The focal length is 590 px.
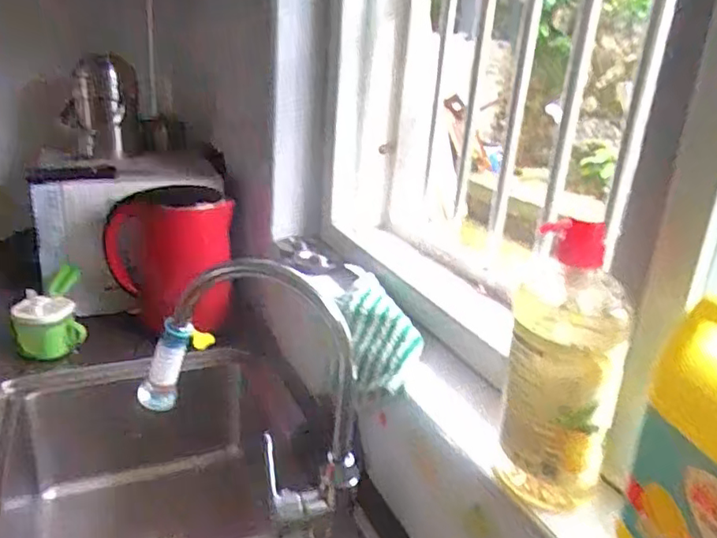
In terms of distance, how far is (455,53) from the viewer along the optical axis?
1.030 metres

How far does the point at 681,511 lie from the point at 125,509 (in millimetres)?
879

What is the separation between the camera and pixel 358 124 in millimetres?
1116

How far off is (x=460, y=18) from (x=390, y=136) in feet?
0.869

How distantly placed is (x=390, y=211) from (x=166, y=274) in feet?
1.523

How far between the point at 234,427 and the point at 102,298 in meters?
0.362

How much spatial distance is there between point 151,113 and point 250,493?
0.881m

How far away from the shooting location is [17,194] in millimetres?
1306

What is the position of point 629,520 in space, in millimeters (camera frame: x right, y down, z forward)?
(197, 183, 426)

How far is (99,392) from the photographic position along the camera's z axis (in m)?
0.971

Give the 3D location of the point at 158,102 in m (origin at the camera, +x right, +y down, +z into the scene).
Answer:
(-0.465, -0.385, 1.358)

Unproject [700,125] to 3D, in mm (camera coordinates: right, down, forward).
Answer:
(248, -104, 425)

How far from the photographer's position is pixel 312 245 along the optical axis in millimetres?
1134

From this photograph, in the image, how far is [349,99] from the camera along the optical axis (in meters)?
1.107

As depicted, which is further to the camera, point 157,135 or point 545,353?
point 157,135

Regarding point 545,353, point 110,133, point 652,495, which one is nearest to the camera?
point 652,495

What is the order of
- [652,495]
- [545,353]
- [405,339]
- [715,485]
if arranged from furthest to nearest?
[405,339], [545,353], [652,495], [715,485]

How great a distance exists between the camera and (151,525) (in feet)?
3.197

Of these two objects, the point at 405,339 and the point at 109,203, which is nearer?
the point at 405,339

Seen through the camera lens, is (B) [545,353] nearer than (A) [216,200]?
Yes

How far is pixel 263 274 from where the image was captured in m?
0.599

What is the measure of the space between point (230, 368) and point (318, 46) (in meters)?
0.631

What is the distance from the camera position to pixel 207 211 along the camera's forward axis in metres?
1.034
